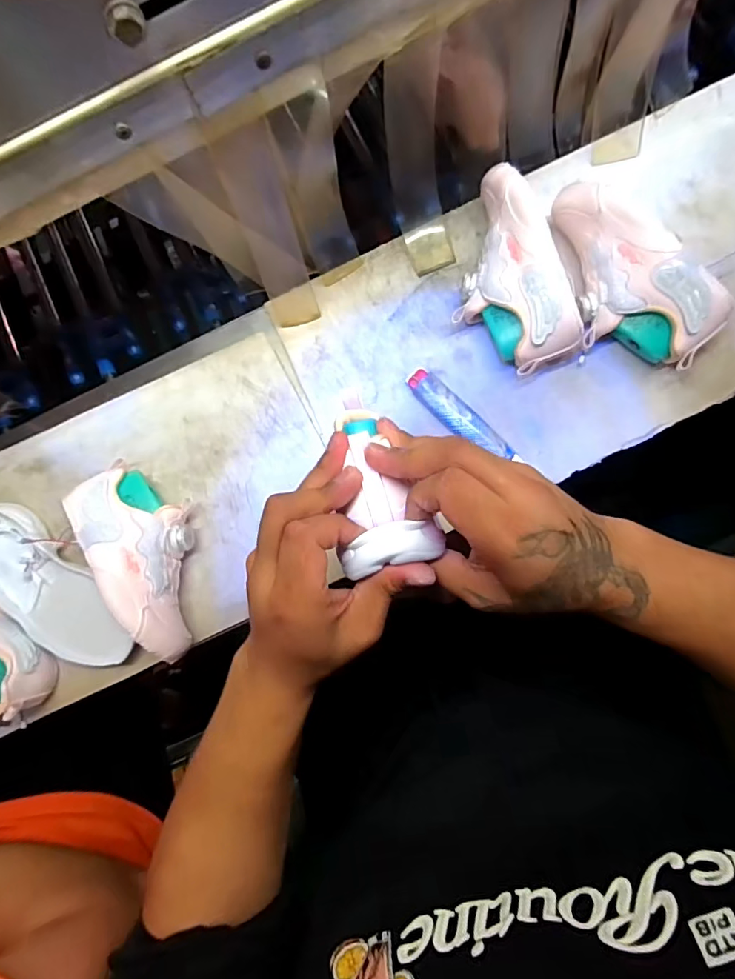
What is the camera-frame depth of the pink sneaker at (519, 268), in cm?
47.3
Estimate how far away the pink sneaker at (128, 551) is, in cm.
47.8
